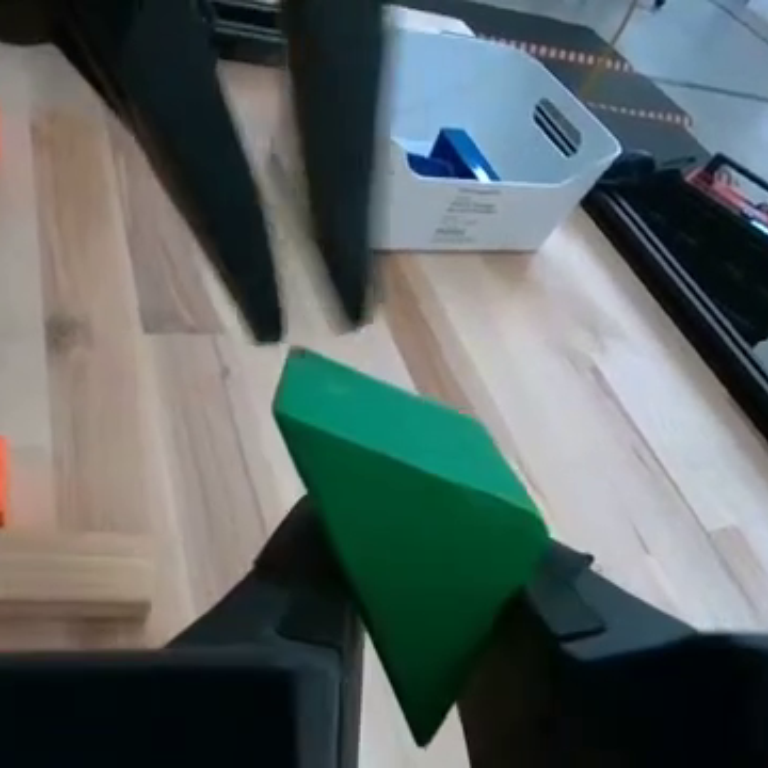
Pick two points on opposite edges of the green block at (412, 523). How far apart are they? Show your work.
Actual size ≈ 2.3 cm
Endpoints: (339, 555), (517, 478)
Size in the image = √((517 - 339)² + (555 - 478)²) = 194 px
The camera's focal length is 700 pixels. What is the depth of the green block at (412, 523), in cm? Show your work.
Distance = focal length × actual size / size in the image = 700 × 2.3 / 194 = 8.3 cm
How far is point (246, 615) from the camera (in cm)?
6.4
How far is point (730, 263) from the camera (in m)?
1.966
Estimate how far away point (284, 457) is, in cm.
30.3
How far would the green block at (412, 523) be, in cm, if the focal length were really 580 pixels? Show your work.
Distance = focal length × actual size / size in the image = 580 × 2.3 / 194 = 6.9 cm
